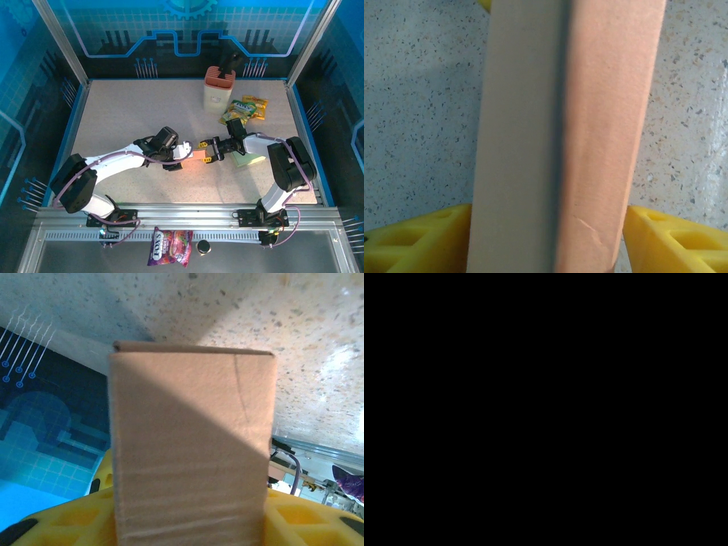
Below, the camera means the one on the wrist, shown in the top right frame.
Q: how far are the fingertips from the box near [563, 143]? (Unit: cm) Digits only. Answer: 4.5
